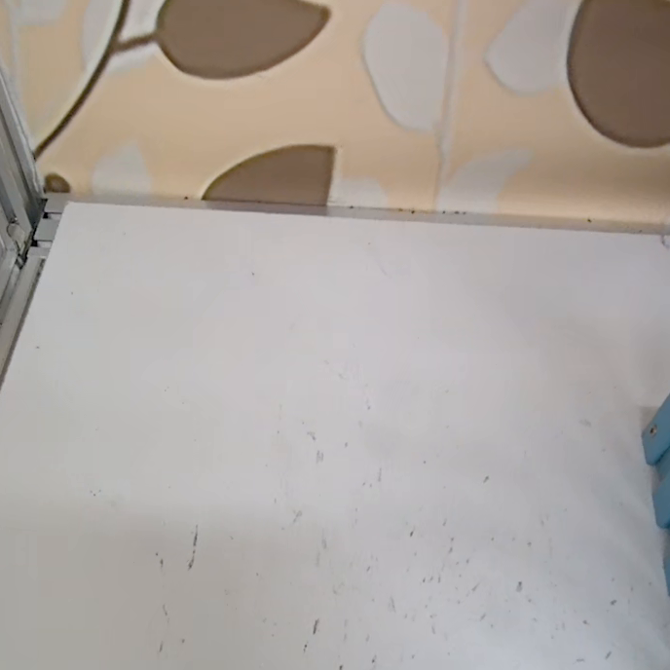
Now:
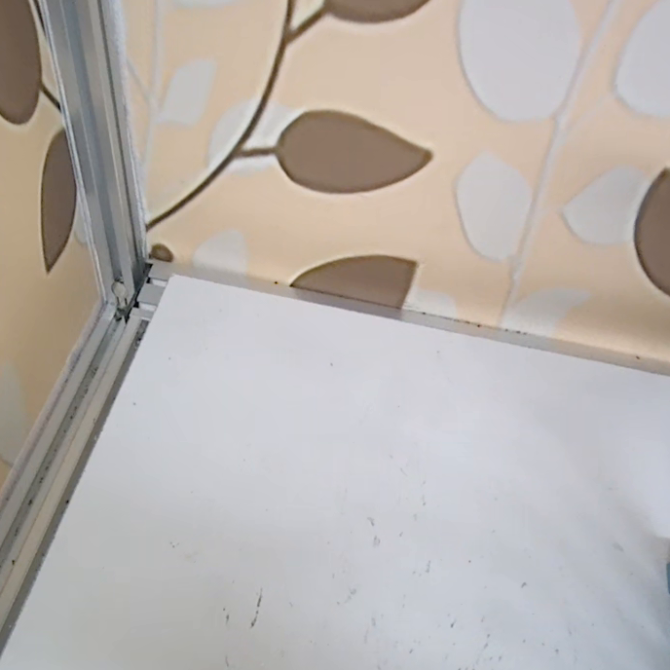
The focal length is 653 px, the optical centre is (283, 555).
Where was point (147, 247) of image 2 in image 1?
[39, 179]
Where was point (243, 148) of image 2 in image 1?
[120, 40]
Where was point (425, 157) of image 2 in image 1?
[322, 16]
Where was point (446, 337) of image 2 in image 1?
[377, 227]
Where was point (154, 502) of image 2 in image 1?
[69, 450]
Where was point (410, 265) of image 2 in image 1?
[328, 152]
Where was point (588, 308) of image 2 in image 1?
[529, 171]
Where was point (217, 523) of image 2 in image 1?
[141, 462]
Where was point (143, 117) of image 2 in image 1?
[1, 21]
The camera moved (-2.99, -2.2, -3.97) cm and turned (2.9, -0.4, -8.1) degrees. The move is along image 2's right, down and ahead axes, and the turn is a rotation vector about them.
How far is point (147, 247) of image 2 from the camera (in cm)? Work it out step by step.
Same point in image 1: (39, 179)
Lens distortion: small, but non-square pixels can throw off triangulation
Depth by eye ≈ 55.1 cm
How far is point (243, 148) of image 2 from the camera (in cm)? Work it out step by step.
Same point in image 1: (120, 40)
Lens distortion: small, but non-square pixels can throw off triangulation
Depth by eye ≈ 47.3 cm
